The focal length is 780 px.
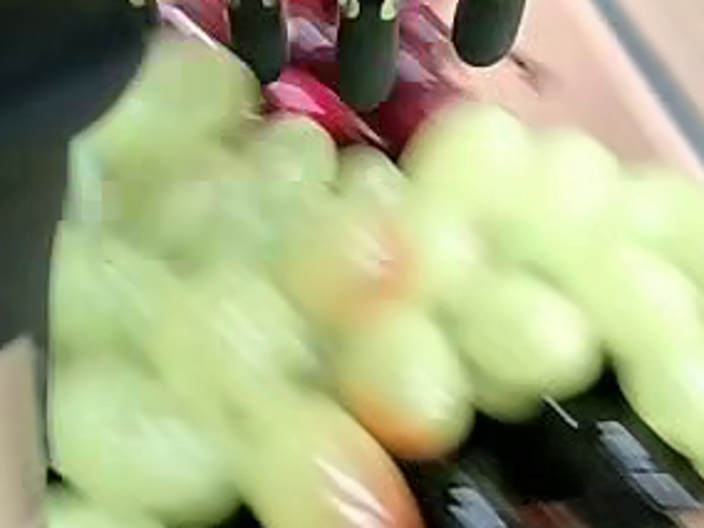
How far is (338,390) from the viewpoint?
0.137 metres

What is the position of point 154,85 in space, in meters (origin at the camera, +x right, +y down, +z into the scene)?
(-0.040, -0.037, 0.157)

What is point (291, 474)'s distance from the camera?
12.3 cm

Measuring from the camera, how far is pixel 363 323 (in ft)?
0.469

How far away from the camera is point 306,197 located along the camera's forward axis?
0.490 ft

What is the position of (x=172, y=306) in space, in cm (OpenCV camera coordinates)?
(-3.1, 0.7, 13.2)

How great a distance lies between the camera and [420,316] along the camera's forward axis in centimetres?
14.5

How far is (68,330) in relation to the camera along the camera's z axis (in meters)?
0.129

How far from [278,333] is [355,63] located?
7.4 centimetres

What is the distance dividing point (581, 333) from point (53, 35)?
4.56 inches

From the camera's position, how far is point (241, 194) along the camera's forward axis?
0.148 metres

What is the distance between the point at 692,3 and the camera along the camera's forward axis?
1.064 feet

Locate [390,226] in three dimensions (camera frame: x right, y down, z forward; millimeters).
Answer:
(7, -7, 148)

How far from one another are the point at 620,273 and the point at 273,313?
0.067 meters

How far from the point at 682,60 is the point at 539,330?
0.231m

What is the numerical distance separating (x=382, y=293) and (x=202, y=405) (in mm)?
40

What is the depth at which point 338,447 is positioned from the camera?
4.99 inches
